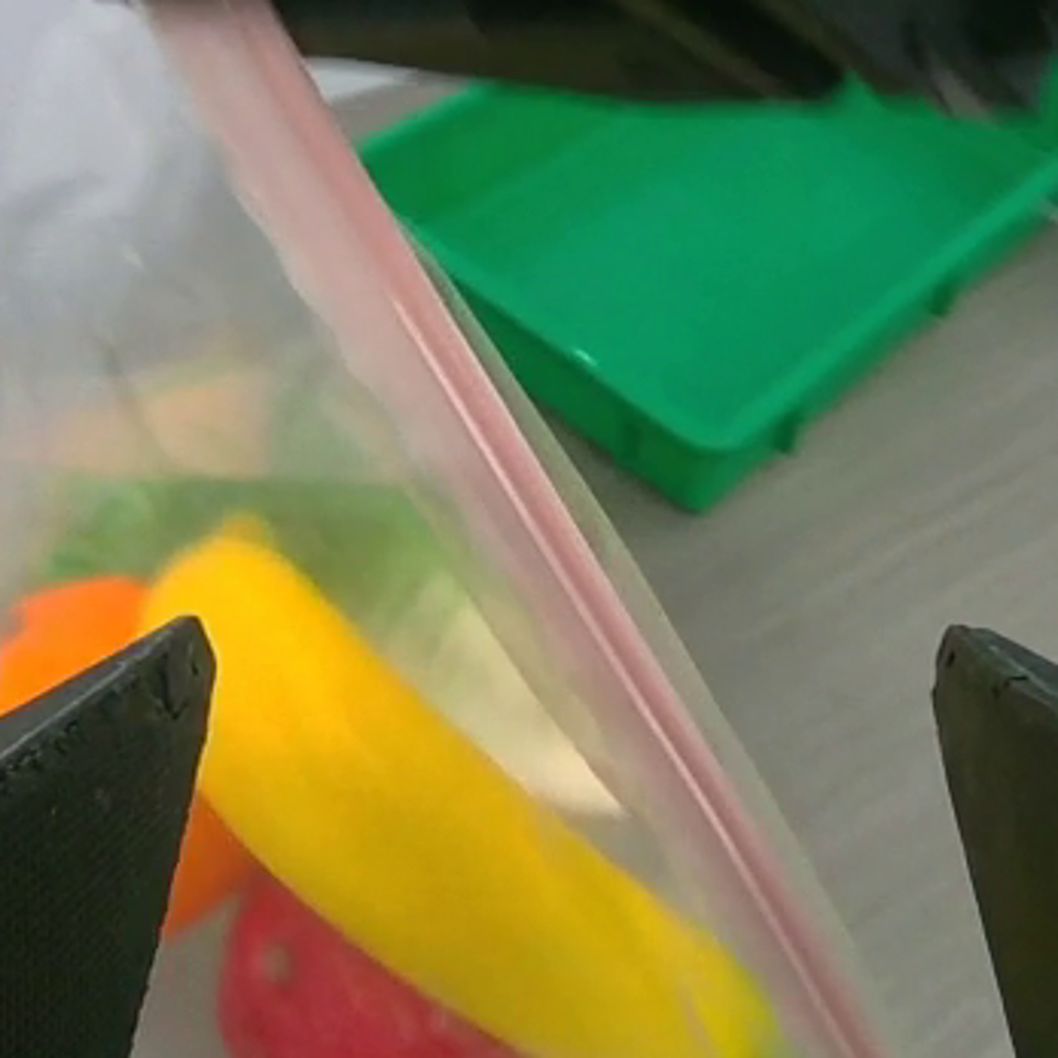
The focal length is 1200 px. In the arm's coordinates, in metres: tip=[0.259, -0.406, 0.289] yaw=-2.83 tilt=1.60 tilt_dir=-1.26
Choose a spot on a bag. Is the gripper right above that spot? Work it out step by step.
Bag: at (501, 949)
Spot straight below the gripper: (588, 662)
Offset right in the picture ≈ -0.012 m
Offset up in the picture ≈ -0.007 m
Picture right, in the arm's axes = (cos(yaw), sin(yaw)) = (cos(-2.83), sin(-2.83)) = (-0.952, -0.307)
Picture up, in the arm's axes = (-sin(yaw), cos(yaw)) = (0.307, -0.952)
Move = offset right × picture right + offset up × picture up = -0.012 × (-0.952, -0.307) + (-0.007) × (0.307, -0.952) = (0.009, 0.010) m
New position = tip + move = (0.259, -0.406) + (0.009, 0.010) = (0.268, -0.396) m
Length of the move = √(0.009² + 0.010²) = 0.013 m
Lined up (within 0.02 m)? 0.013 < 0.02, so yes
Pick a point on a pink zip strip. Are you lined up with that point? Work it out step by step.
Pink zip strip: at (303, 187)
Spot straight below the gripper: (588, 662)
Offset right in the picture ≈ -0.032 m
Offset up in the picture ≈ 0.023 m
Picture right, in the arm's axes = (cos(yaw), sin(yaw)) = (cos(-2.83), sin(-2.83)) = (-0.952, -0.307)
Picture up, in the arm's axes = (-sin(yaw), cos(yaw)) = (0.307, -0.952)
Move = offset right × picture right + offset up × picture up = -0.032 × (-0.952, -0.307) + 0.023 × (0.307, -0.952) = (0.038, -0.012) m
New position = tip + move = (0.259, -0.406) + (0.038, -0.012) = (0.297, -0.418) m
Length of the move = √(0.038² + (-0.012)²) = 0.040 m
Lined up (within 0.02 m)? 0.040 ≥ 0.02, so no
